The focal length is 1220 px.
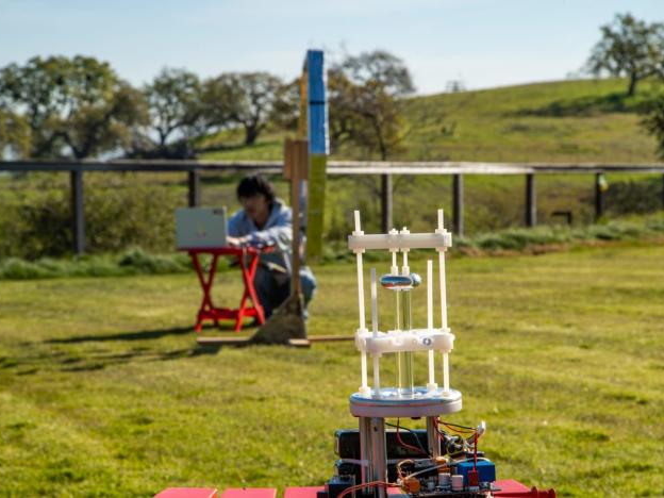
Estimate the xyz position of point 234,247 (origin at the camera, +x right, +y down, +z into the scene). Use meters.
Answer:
(-0.86, -0.01, 10.76)

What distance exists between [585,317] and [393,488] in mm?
8442

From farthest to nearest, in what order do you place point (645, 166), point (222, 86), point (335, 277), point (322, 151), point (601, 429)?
1. point (222, 86)
2. point (645, 166)
3. point (335, 277)
4. point (322, 151)
5. point (601, 429)

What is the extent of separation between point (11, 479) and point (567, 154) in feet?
185

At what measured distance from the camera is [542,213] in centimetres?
3184

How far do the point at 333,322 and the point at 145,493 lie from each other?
6.17m

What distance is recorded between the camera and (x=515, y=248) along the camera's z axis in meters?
19.7

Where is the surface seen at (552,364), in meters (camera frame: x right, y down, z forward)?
(1.57, 0.82, 8.66)

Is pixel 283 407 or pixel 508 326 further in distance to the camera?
pixel 508 326

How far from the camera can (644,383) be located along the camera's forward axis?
7778mm

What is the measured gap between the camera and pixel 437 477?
3.36 meters

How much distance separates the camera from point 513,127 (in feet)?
234

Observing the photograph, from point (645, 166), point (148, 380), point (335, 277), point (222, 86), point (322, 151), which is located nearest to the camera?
point (148, 380)

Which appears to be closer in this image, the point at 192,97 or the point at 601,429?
the point at 601,429

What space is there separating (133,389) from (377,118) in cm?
2417

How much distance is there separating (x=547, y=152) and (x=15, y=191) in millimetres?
45822

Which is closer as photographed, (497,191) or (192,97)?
(497,191)

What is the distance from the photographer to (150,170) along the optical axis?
1745cm

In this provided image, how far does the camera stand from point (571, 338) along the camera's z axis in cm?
997

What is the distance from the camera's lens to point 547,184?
44.1 m

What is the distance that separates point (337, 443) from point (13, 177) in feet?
73.5

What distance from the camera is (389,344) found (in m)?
3.30

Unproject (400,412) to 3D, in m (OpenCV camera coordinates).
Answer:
(0.19, 0.44, 3.28)
